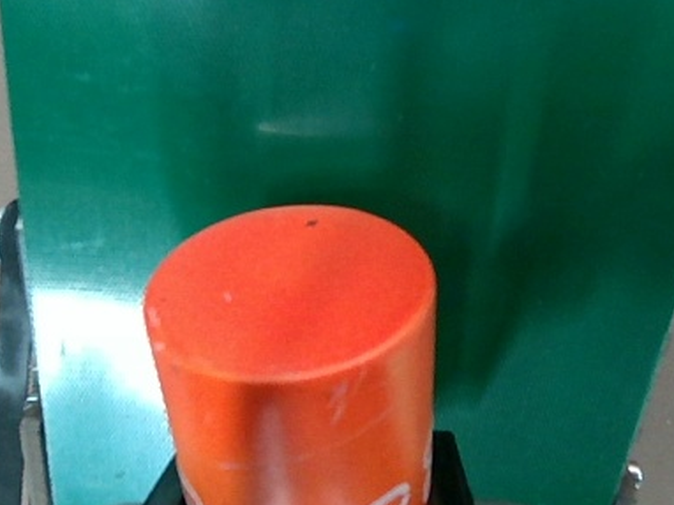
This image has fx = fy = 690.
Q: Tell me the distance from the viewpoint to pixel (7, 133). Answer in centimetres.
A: 22.4
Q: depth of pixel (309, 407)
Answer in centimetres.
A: 9.5
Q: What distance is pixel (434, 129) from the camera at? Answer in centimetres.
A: 13.7
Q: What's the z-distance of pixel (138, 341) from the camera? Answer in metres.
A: 0.168
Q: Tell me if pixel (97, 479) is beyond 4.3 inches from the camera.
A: yes
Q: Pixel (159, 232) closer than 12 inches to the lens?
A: yes
